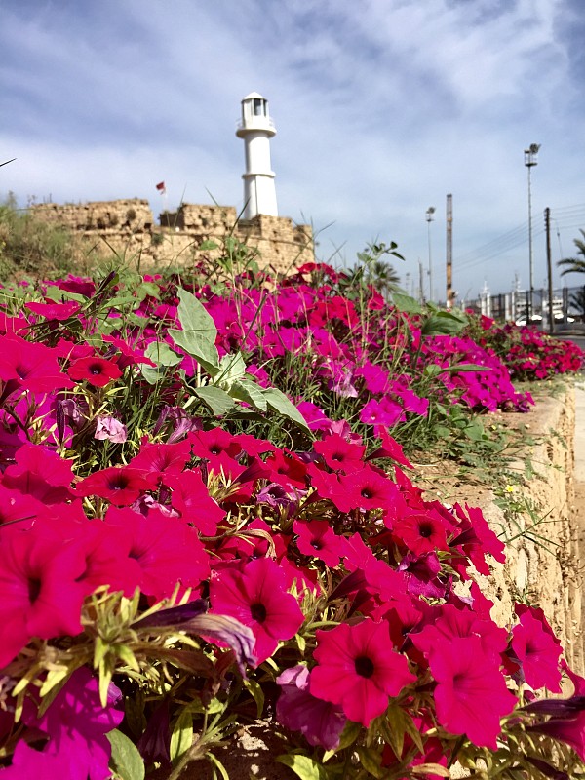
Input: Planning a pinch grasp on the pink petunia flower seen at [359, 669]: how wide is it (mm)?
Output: Approximately 59 millimeters.
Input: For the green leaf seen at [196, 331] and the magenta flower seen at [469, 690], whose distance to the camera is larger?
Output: The green leaf, it's more distant.
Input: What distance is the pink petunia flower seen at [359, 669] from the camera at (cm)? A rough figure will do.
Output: 49 centimeters, roughly.
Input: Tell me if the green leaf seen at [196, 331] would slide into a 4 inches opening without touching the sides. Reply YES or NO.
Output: YES.
